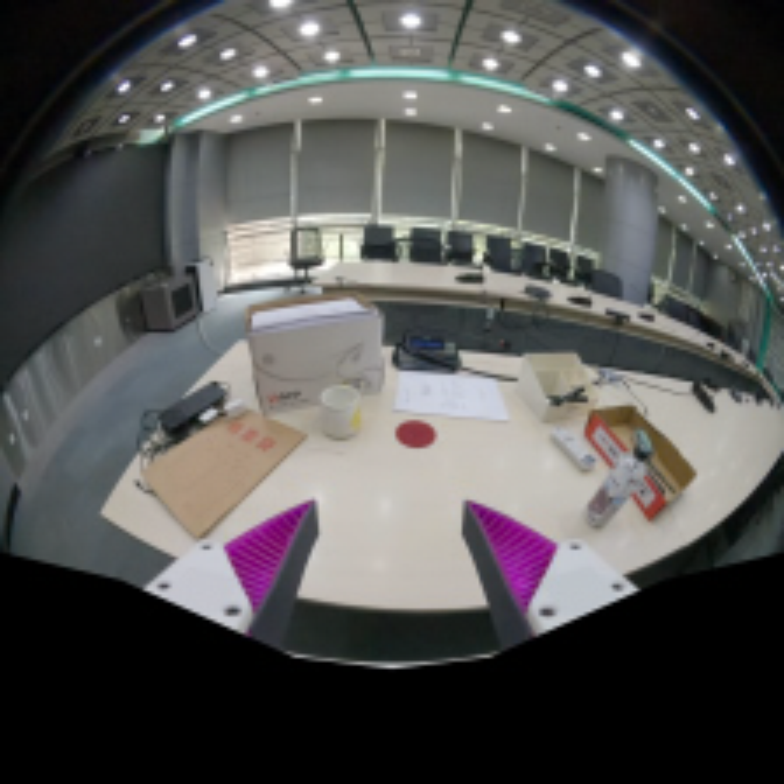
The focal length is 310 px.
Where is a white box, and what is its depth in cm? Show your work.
Location: (316, 348)
Opposite edges: (254, 361), (379, 342)
Span in the image = √((379 − 254)² + (361 − 342)²) = 126 px
Real span ≈ 29.5 cm
Distance from the camera = focal length × real span ÷ span in the image = 310 × 29.5 ÷ 126 = 72.6 cm
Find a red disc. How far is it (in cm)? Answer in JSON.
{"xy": [418, 439], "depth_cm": 67.4}
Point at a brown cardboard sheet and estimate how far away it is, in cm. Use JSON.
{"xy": [222, 470], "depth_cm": 54.1}
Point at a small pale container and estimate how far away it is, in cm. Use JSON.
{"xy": [607, 502], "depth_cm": 42.6}
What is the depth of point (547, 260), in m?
4.929
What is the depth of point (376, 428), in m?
0.698
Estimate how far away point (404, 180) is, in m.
4.241
